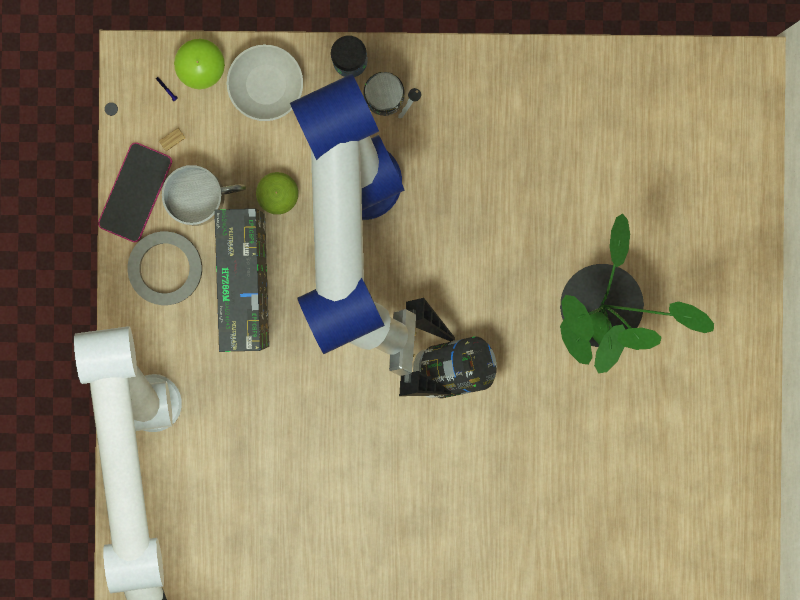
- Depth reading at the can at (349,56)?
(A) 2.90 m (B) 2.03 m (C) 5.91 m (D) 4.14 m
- D
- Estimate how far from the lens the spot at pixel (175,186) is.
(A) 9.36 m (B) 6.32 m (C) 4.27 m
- C
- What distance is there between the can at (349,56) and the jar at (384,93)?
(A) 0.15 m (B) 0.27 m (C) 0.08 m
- C
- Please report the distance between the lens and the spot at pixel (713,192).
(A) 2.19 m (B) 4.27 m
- B
